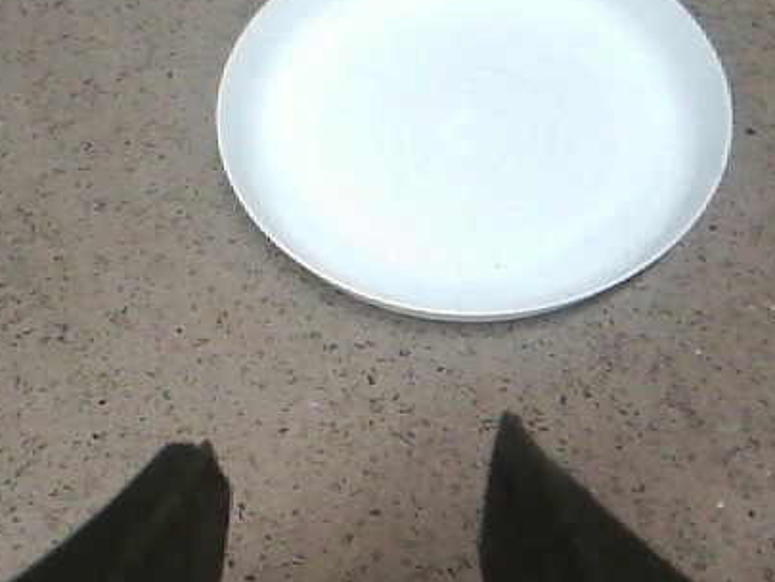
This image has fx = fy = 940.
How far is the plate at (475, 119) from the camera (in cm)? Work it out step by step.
Physical size ≈ 18.2 cm
Edge pixels: (217, 122), (730, 122)
Size in the image = 730 - 217 = 513 px
Distance = focal length * physical size / size in the image = 940 * 18.2 / 513 = 33.3 cm
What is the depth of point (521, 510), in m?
0.110
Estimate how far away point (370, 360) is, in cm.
31.0
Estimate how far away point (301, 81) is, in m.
0.368
